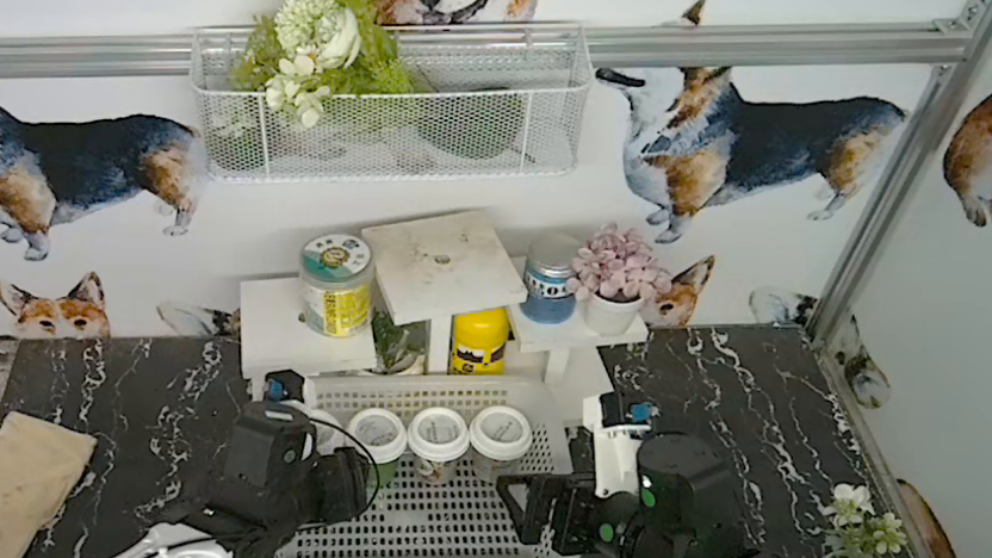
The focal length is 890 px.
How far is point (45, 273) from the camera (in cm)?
118.6
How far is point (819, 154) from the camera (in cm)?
107.7
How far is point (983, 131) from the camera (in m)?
0.965
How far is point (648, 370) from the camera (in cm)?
120.1
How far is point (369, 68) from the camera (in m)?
0.818
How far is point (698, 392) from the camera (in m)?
1.175
